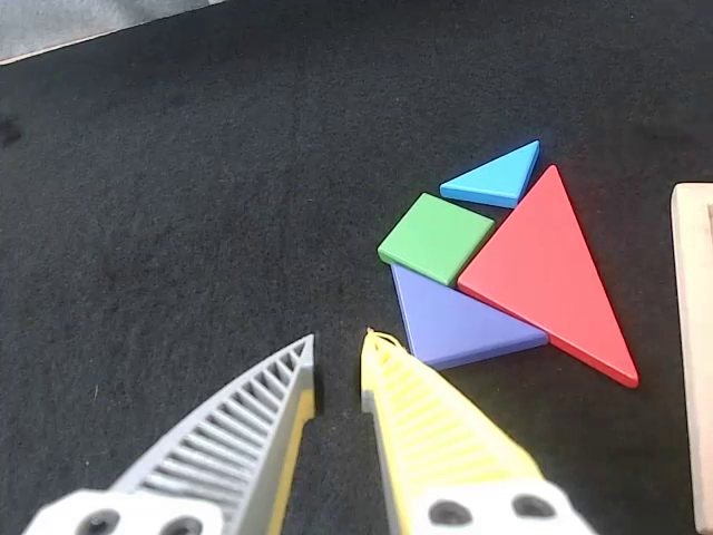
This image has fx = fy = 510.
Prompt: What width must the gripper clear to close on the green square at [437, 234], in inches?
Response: 1.3 in

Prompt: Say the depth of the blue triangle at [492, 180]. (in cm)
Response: 21.9 cm

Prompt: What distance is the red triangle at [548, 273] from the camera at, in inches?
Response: 7.4 in

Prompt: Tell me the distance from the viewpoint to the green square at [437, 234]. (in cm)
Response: 20.7 cm

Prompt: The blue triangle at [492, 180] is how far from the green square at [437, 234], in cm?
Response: 3.8 cm

